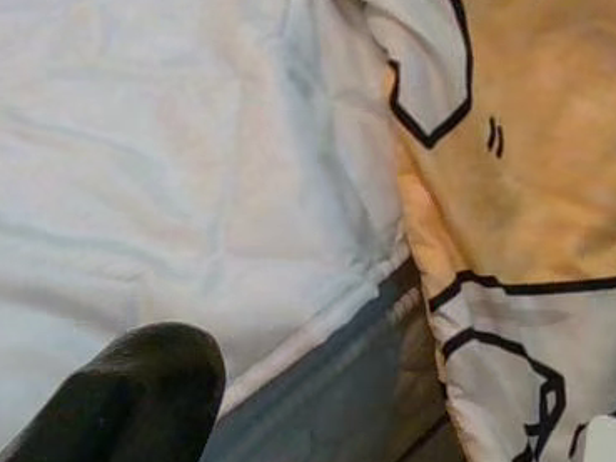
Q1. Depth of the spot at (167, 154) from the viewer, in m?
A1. 0.289 m

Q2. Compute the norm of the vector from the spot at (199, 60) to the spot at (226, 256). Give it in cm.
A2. 10.3 cm

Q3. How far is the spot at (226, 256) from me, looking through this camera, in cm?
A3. 26.7 cm

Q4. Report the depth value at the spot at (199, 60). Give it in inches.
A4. 12.6 in

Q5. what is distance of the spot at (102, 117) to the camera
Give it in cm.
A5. 30.0 cm

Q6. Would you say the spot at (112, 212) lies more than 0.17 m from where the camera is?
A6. yes

